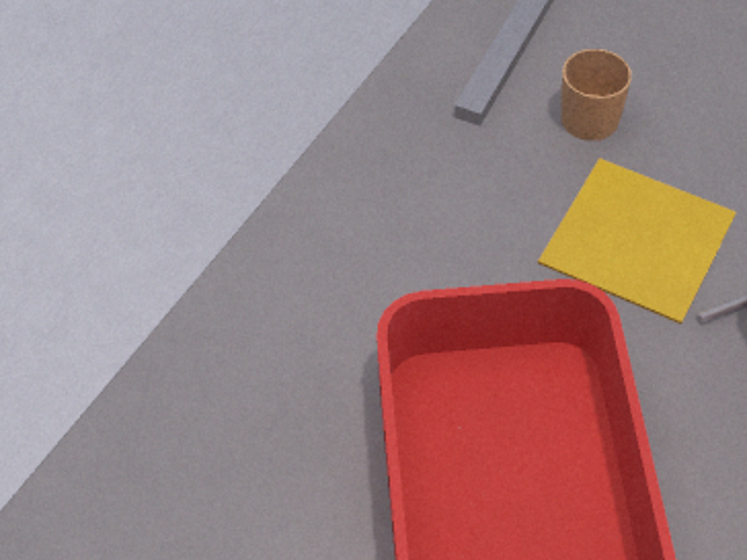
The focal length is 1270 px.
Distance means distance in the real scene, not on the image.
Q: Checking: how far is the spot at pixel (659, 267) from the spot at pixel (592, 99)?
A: about 10.6 cm
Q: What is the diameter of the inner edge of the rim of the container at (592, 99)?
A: about 3.7 cm
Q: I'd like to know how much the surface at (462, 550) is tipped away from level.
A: about 0 degrees
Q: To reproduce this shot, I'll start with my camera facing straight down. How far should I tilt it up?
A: about 35 degrees
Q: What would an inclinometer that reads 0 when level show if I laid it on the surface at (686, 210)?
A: about 0 degrees
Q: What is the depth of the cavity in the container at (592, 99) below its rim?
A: about 3.5 cm
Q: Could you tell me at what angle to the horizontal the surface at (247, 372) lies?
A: about 0 degrees
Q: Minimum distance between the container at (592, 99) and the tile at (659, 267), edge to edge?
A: about 1.6 cm
